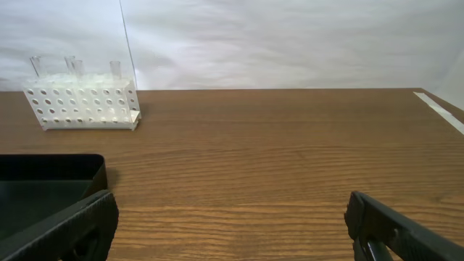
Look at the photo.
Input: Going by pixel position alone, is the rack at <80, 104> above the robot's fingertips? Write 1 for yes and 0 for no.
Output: 1
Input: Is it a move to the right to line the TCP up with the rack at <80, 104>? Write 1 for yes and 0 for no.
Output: 0
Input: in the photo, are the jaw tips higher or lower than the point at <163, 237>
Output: Higher
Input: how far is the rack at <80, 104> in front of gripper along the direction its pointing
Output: Around 29.6 centimeters
